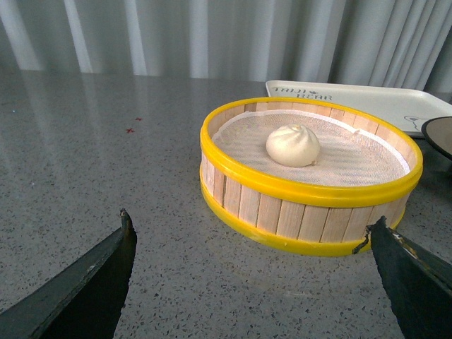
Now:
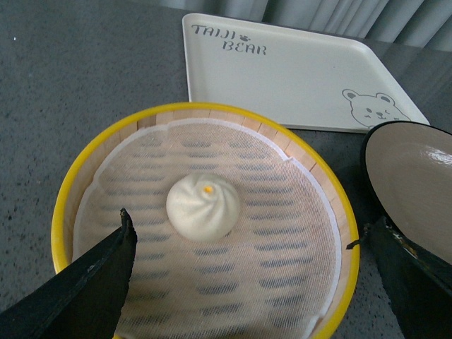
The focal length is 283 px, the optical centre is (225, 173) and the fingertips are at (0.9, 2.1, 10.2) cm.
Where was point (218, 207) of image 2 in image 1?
[304, 135]
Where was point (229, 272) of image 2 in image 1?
[315, 181]
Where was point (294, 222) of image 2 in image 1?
[366, 165]
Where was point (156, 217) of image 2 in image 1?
[258, 155]
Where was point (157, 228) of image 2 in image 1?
[260, 159]
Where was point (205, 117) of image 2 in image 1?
[289, 109]
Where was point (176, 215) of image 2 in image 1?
[274, 143]
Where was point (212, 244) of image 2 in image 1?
[301, 168]
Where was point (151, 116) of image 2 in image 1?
[253, 103]
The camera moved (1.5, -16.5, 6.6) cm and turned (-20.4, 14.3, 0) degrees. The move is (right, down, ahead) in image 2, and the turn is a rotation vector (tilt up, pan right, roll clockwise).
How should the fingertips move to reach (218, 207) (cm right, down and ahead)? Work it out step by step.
Same point in image 1: (304, 135)
Lens distortion: small
Without the rotation = (304, 135) rotated by (20.4, -14.3, 0) degrees = (236, 26)
Disparity in y = 26 - 207 = -181 px
Pixels from centre = 26 - 173 = -147 px
Depth = (focal length * move down - pixels from centre * move ahead) / disparity = (283 * (-16.5) - (-147) * 6.6) / (-181) = (-4669.5 - (-970.2)) / (-181) = -3699.3 / (-181) = 20.4 cm
Right of the camera = (x - centre x) * depth / focal length = (218 - 225) * 20.4 / 283 = -0.5 cm
Down from the camera = (y - centre y) * depth / focal length = (207 - 173) * 20.4 / 283 = 2.5 cm
Offset = (right, down, depth) - fingertips = (-0.5, 2.5, 20.4) - (0.9, 2.1, 10.2) = (-1.4, 0.4, 10.2) cm
Between the fingers? no
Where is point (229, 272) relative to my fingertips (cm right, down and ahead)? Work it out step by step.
Same point in image 1: (315, 181)
Lens distortion: small
Without the rotation = (315, 181) rotated by (20.4, -14.3, 0) degrees = (244, 78)
Disparity in y = 78 - 272 = -194 px
Pixels from centre = 78 - 173 = -95 px
Depth = (focal length * move down - pixels from centre * move ahead) / disparity = (283 * (-16.5) - (-95) * 6.6) / (-194) = (-4669.5 - (-627)) / (-194) = -4042.5 / (-194) = 20.8 cm
Right of the camera = (x - centre x) * depth / focal length = (229 - 225) * 20.8 / 283 = 0.3 cm
Down from the camera = (y - centre y) * depth / focal length = (272 - 173) * 20.8 / 283 = 7.3 cm
Offset = (right, down, depth) - fingertips = (0.3, 7.3, 20.8) - (0.9, 2.1, 10.2) = (-0.6, 5.2, 10.6) cm
Between the fingers? no
